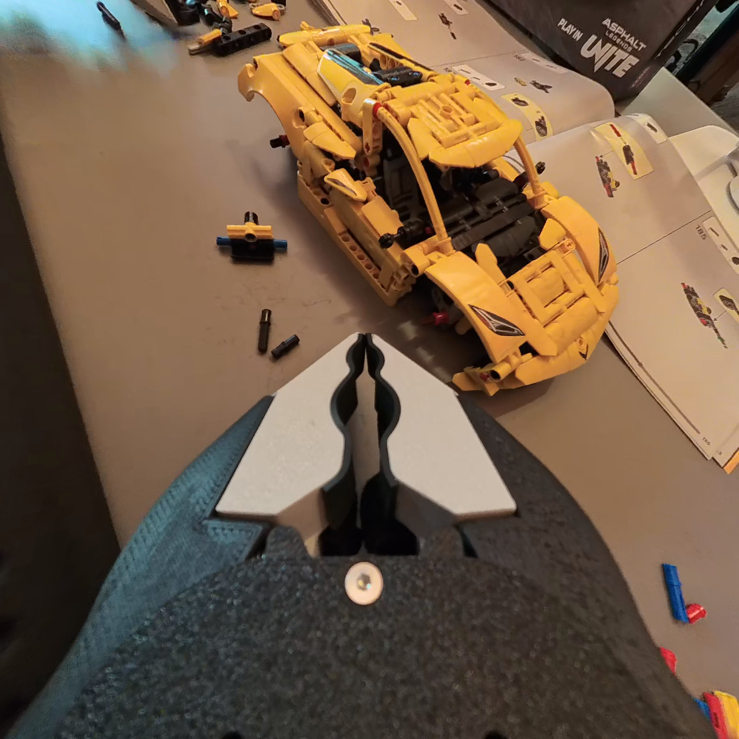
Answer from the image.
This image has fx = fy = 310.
I'd like the distance from the camera to the point at (715, 172).
Answer: 12.4 inches
What distance separates the point at (405, 337) from the camera?
Answer: 7.3 inches
i need the depth for the point at (109, 343)
Answer: 6.0 inches
How much is the distance from the point at (56, 607) to the point at (676, 423)?
Answer: 12.5 inches
Which is at less depth: the point at (339, 500) or the point at (618, 490)?
Answer: The point at (339, 500)
Which is farther out, the point at (56, 607) or the point at (676, 423)?
Answer: The point at (676, 423)
